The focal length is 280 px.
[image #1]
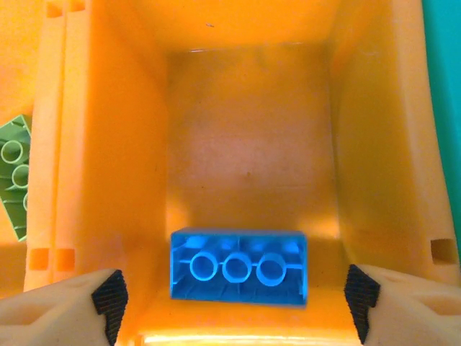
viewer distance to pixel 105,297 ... 8.4 cm
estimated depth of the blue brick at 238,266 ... 12.5 cm
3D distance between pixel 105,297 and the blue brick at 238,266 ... 5.8 cm
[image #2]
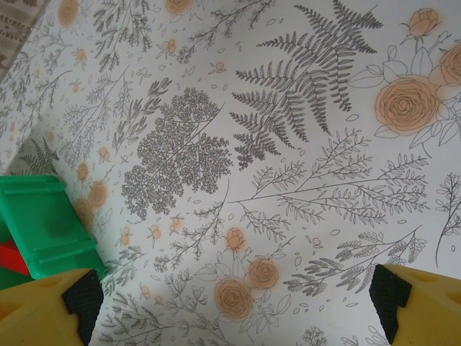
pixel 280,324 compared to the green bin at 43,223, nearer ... pixel 280,324
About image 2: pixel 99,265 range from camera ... 33.2 cm
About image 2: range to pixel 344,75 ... 21.7 cm
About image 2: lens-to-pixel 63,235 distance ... 31.9 cm
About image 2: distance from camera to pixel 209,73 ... 27.0 cm
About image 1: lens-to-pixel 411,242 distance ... 8.9 cm
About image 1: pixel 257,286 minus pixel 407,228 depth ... 3.6 cm
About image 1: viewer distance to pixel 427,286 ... 7.3 cm
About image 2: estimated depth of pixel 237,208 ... 25.8 cm
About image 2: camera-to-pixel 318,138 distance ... 22.6 cm
